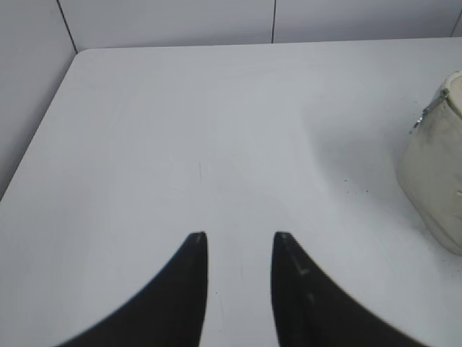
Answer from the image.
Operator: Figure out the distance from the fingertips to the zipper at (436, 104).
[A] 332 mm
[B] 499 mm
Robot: A
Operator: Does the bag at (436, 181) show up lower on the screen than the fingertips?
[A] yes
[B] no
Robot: B
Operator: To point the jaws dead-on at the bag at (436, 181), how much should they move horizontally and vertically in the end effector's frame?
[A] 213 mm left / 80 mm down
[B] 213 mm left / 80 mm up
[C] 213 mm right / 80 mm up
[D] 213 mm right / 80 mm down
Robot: D
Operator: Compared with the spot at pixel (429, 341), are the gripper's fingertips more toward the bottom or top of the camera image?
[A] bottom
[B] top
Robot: B
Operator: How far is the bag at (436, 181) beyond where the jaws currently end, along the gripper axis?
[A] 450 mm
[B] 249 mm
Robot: B
